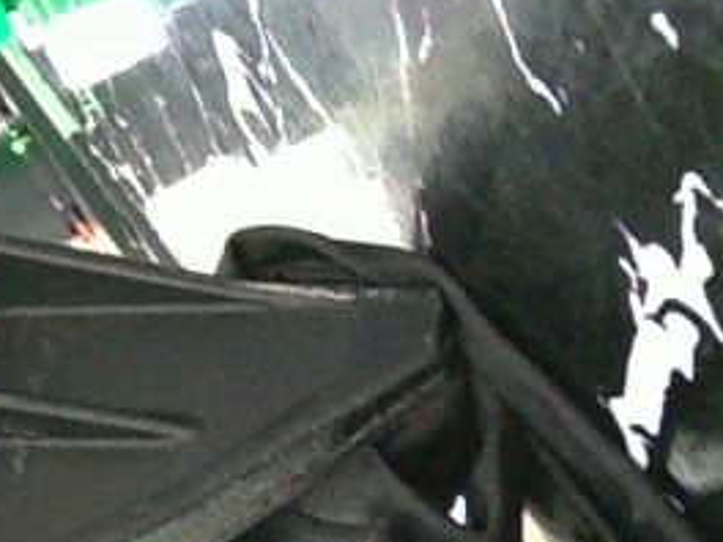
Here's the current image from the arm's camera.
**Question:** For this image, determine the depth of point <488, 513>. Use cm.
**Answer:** 13.4 cm from the camera.

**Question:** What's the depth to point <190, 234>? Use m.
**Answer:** 0.345 m.

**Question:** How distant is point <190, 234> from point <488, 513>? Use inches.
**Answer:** roughly 8.9 in

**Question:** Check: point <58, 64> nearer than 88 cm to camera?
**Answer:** Yes.

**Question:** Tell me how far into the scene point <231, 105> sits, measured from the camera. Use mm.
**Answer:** Roughly 204 mm from the viewpoint.

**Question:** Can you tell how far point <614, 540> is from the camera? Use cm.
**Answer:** The depth is 13.0 cm.

